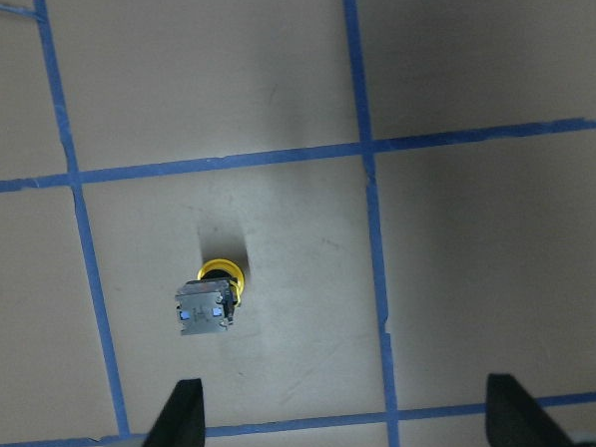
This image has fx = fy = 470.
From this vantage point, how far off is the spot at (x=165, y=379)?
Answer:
About 42.8 centimetres.
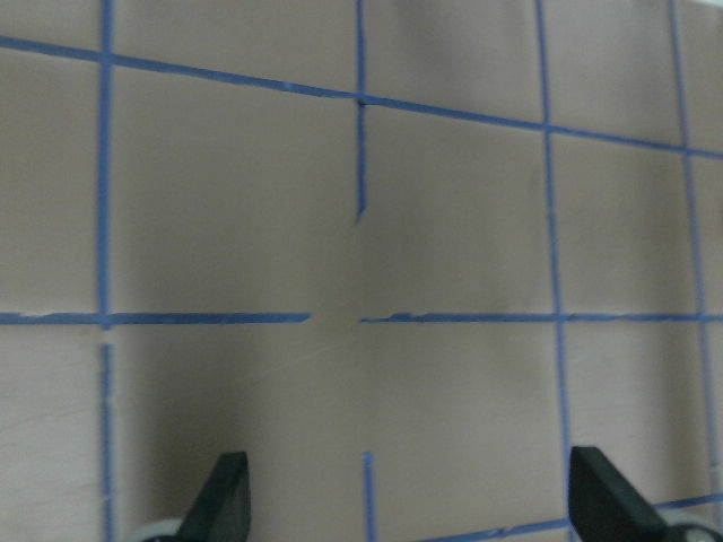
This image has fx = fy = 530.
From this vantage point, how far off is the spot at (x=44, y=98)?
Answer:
About 43.2 centimetres.
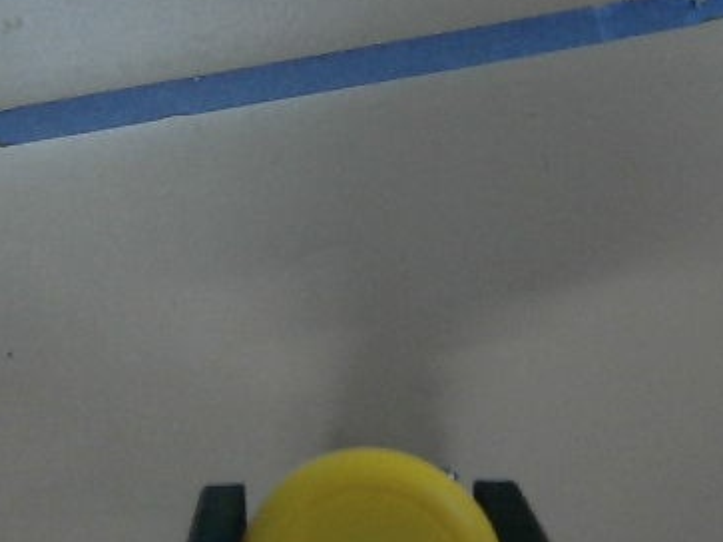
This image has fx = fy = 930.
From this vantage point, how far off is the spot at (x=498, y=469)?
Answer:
About 22.0 centimetres.
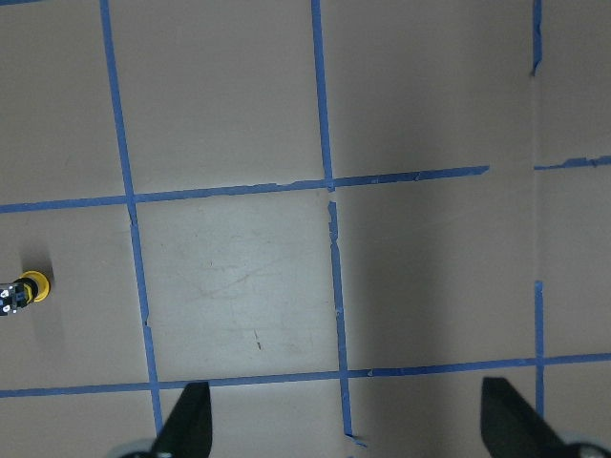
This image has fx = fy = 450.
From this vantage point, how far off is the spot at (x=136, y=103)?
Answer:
About 51.2 centimetres.
